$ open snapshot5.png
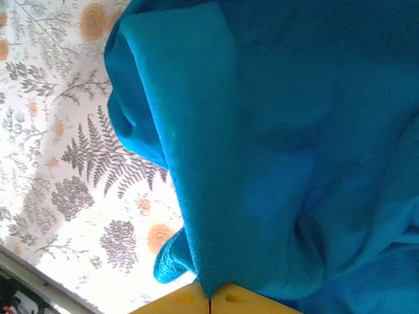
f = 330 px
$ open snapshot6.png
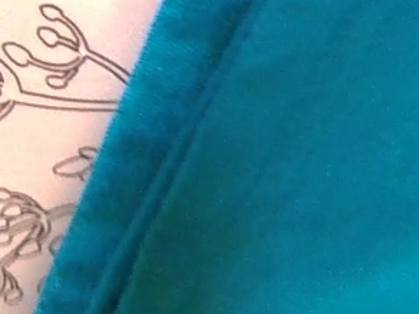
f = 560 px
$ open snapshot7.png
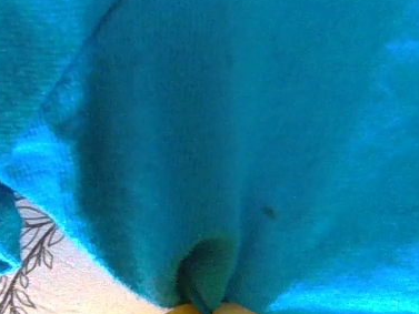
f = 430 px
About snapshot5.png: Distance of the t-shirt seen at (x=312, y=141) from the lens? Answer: I'd estimate 227 mm.
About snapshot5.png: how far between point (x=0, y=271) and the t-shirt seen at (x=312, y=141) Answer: That's roughly 481 mm.
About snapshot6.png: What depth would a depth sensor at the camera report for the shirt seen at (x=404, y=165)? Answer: It's 106 mm away.
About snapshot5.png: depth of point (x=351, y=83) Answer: Roughly 220 mm.
